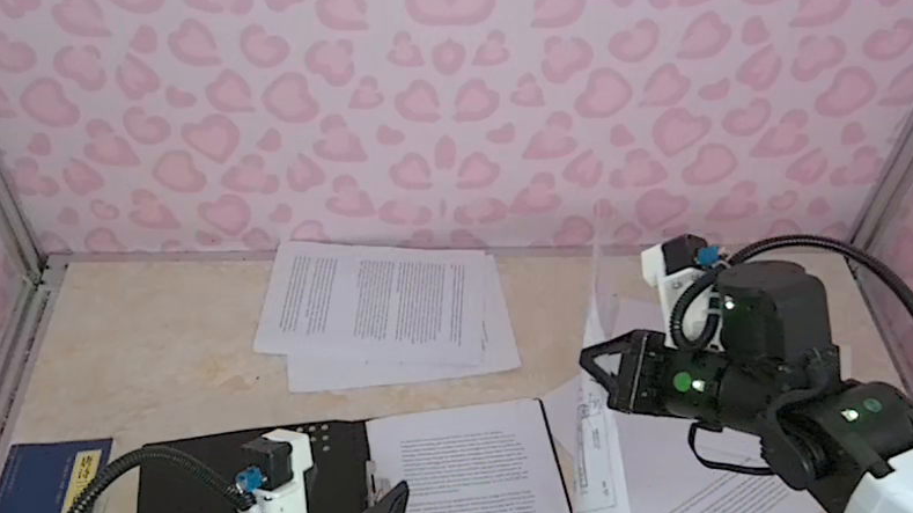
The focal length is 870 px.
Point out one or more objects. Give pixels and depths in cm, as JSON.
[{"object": "top back text sheet", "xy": [318, 301], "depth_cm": 118.0}]
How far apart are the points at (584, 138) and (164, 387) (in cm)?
62.9
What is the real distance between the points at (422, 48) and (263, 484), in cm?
62.0
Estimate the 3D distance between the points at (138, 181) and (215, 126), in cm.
14.5
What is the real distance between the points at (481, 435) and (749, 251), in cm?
43.6
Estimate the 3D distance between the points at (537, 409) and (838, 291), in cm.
48.7
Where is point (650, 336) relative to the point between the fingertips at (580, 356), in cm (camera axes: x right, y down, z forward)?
3.3, -1.9, -10.5
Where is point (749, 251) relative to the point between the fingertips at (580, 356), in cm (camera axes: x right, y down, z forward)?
11.4, -8.5, -9.3
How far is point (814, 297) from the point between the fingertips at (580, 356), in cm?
23.8
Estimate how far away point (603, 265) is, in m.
1.226
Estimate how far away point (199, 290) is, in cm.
121.0
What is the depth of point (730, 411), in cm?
63.1
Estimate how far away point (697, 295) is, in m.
0.659
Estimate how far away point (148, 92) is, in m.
1.068
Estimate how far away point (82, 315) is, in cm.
118.4
